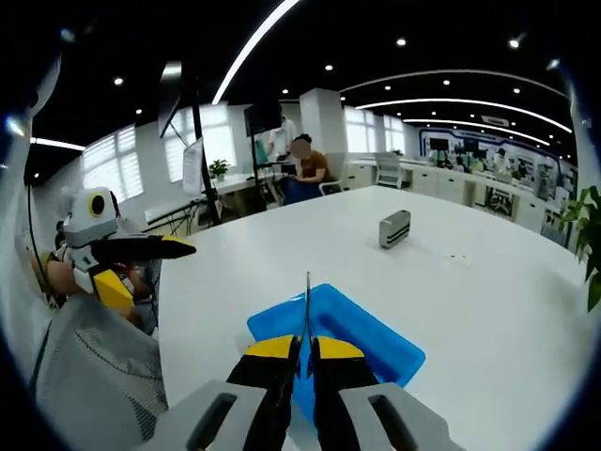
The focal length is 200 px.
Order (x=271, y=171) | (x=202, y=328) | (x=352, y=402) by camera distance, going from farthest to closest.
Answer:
(x=271, y=171), (x=202, y=328), (x=352, y=402)

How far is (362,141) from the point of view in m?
4.830

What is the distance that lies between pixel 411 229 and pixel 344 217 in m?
0.228

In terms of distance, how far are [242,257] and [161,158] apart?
13.198 ft

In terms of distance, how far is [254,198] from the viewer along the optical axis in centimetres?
259.4

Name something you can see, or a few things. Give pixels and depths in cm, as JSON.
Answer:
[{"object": "seated person", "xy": [315, 169], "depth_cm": 201.7}]

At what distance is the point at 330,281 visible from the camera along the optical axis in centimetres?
35.5

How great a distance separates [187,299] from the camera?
330mm

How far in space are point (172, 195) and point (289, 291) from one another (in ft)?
13.380

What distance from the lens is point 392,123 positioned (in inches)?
204.01

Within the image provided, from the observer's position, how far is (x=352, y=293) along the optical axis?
0.318 meters

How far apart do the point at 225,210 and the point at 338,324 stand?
2690 mm

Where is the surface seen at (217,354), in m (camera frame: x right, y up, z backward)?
(-0.116, -0.156, -0.220)

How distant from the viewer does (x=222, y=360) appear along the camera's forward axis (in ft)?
0.695

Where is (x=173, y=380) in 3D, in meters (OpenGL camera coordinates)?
(-0.171, -0.185, -0.170)

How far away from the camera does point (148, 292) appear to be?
2.073ft

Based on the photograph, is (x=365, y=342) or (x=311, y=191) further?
(x=311, y=191)

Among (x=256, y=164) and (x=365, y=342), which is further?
(x=256, y=164)
